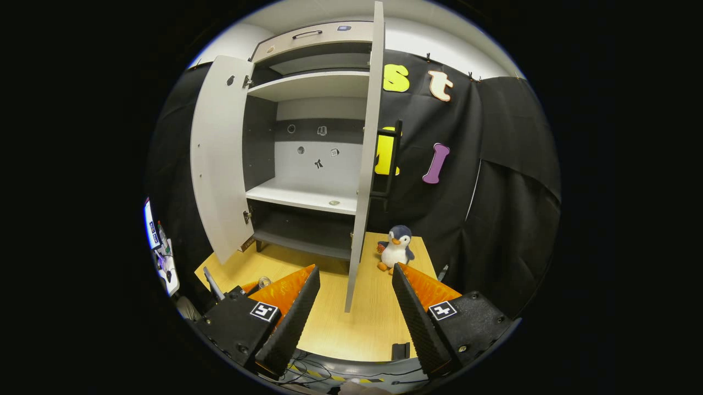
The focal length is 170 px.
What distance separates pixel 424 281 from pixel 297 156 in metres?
0.83

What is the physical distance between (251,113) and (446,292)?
82.3 centimetres

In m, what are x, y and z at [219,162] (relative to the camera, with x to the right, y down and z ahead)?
(-0.465, -0.194, 0.406)

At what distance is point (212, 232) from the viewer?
41.8 cm

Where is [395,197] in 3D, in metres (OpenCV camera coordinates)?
(0.289, -0.102, 1.087)

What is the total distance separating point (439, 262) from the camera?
129.1 centimetres

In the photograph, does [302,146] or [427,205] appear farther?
[427,205]

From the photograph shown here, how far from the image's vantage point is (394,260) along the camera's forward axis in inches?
27.14

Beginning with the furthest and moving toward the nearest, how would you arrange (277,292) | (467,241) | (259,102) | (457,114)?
(467,241) > (457,114) > (259,102) > (277,292)

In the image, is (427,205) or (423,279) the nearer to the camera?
(423,279)

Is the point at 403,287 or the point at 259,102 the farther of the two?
the point at 259,102

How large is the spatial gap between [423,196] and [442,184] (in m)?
0.17

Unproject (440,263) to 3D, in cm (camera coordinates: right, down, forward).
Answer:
(81.2, 54.7, 129.2)

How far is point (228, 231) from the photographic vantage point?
0.51m

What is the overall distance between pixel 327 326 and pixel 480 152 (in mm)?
1438

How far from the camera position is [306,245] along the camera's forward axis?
26.45 inches

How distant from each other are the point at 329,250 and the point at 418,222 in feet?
2.57

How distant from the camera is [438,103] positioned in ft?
2.35

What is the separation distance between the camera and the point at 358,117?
64.3 centimetres

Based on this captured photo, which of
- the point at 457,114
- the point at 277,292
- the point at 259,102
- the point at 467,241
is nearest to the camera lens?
the point at 277,292

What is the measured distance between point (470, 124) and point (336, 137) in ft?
3.14

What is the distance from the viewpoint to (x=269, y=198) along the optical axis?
1.900ft

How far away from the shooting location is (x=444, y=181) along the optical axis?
3.247 feet
